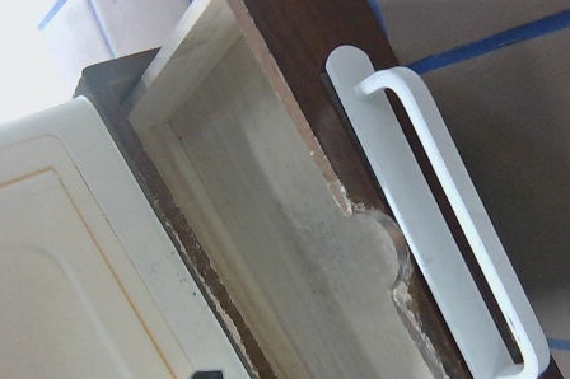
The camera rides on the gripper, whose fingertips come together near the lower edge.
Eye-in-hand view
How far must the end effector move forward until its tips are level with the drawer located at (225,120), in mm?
272 mm
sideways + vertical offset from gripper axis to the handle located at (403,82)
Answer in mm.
Right 4 mm, up 80 mm
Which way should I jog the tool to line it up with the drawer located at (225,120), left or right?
Left
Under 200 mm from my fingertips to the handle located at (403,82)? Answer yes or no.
Yes
